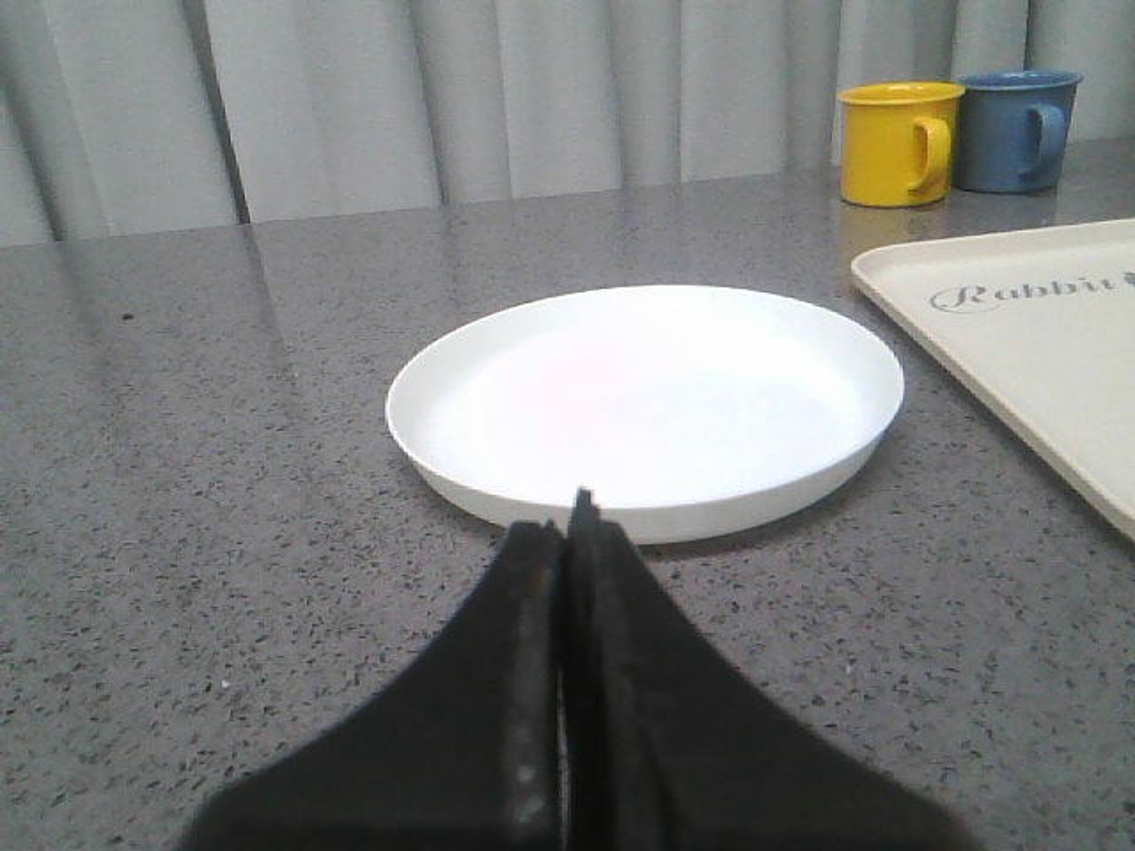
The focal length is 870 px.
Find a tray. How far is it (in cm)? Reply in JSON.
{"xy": [1022, 311], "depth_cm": 38.8}
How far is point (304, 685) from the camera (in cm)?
21.8
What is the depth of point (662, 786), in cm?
6.2
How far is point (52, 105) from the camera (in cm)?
66.3
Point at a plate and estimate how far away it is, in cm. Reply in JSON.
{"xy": [706, 408], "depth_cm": 33.1}
